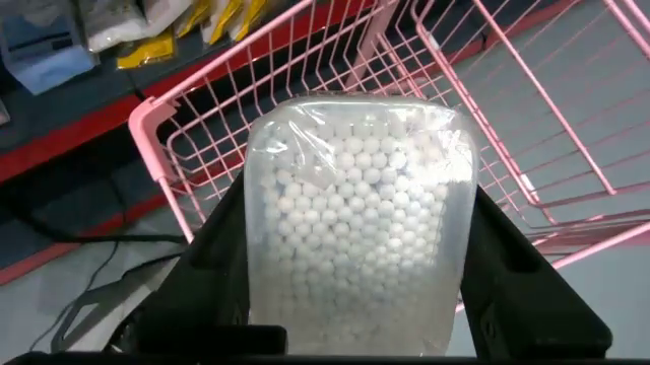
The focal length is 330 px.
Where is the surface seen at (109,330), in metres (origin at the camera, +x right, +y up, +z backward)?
(-0.489, -0.327, -0.756)

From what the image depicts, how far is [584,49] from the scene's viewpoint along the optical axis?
1153mm

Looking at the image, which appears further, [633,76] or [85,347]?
[633,76]

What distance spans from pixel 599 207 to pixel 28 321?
74.62 inches

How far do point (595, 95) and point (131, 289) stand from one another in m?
1.54

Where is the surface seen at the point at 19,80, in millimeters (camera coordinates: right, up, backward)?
(-506, 178, -549)

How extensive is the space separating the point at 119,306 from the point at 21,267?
562 millimetres

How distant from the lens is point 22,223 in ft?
3.26

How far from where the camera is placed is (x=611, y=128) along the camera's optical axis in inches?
44.35

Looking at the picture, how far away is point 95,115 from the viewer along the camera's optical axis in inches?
23.40

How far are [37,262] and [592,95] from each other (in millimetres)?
1927

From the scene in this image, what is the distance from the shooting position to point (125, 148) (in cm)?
95.3

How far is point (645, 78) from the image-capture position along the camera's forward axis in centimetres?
113.5

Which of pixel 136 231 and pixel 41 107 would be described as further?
pixel 136 231

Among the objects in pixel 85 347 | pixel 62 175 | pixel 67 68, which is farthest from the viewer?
pixel 62 175

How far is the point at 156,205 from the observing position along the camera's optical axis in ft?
3.34

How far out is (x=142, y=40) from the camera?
57.4 cm

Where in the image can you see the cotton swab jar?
(354, 233)
